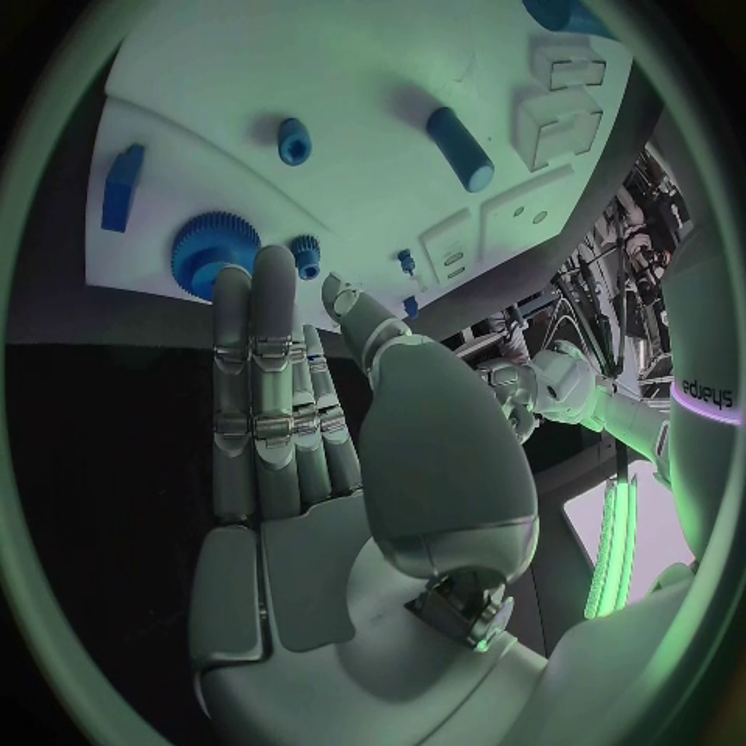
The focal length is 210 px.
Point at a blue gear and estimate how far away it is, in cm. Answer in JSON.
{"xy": [306, 249], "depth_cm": 13.5}
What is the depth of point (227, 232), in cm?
9.4
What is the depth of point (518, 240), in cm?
21.8
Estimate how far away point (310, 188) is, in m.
0.100
